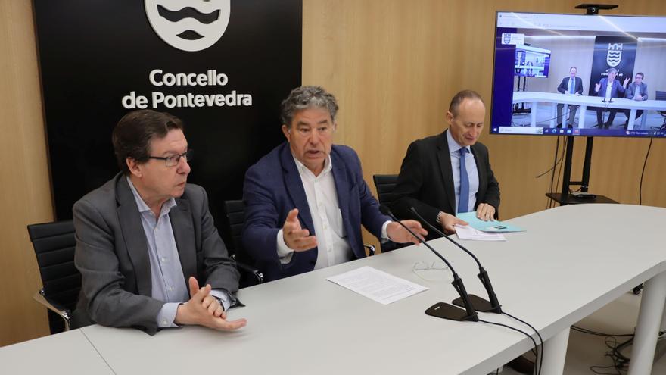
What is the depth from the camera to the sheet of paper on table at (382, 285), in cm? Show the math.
Edge pixels: (326, 278), (427, 288)
Real span across the line of sight: about 37.7 cm
Apparent span = sqrt((427 - 326)^2 + (288 - 278)^2) = 101 px
Focal length: about 500 px
Depth = focal length * real span / apparent span = 500 * 37.7 / 101 = 186.6 cm
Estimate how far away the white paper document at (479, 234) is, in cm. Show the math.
Edge pixels: (455, 231), (504, 235)
Real span across the line of sight: about 24.5 cm
Apparent span = sqrt((504 - 455)^2 + (235 - 231)^2) = 49 px
Depth = focal length * real span / apparent span = 500 * 24.5 / 49 = 250.0 cm
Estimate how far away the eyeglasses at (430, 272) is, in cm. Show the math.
Edge pixels: (413, 271), (450, 271)
Real span across the line of sight: about 15.2 cm
Apparent span = 450 - 413 = 37 px
Depth = focal length * real span / apparent span = 500 * 15.2 / 37 = 205.4 cm
